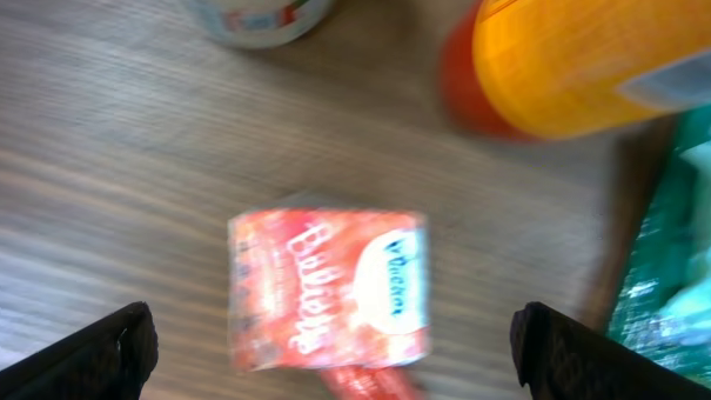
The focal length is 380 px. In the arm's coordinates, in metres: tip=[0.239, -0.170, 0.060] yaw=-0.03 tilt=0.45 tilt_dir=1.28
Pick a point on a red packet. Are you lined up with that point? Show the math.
Red packet: at (330, 262)
Spot straight below the gripper: (324, 282)
Error right in the picture ≈ 0.003 m
Error up in the picture ≈ 0.006 m
Picture right, in the arm's axes = (cos(yaw), sin(yaw)) = (cos(-0.03), sin(-0.03)) = (1.000, -0.030)
Picture up, in the arm's axes = (-sin(yaw), cos(yaw)) = (0.030, 1.000)
Move = error right * picture right + error up * picture up = 0.003 * (1.000, -0.030) + 0.006 * (0.030, 1.000) = (0.003, 0.006) m
Goal = tip + move = (0.239, -0.170) + (0.003, 0.006) = (0.242, -0.164) m
Distance to move = sqrt(0.003^2 + 0.006^2) = 0.007 m
Lined up (within 0.02 m)? 0.007 < 0.02, so yes
